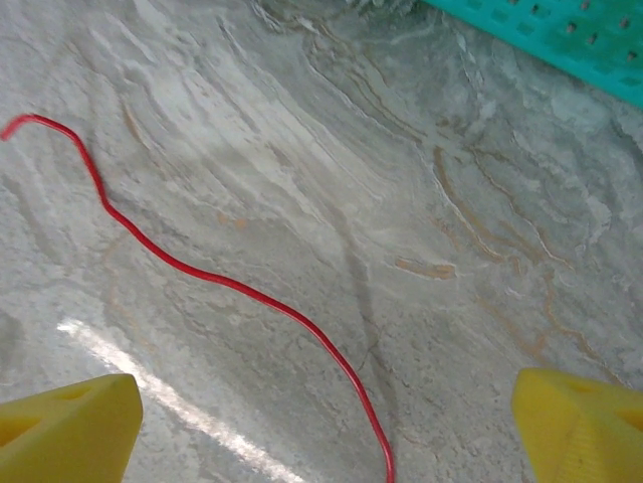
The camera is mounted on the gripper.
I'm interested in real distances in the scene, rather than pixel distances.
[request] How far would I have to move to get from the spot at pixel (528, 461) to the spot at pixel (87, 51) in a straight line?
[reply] Around 248 mm.
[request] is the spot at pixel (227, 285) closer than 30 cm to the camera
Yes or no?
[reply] Yes.
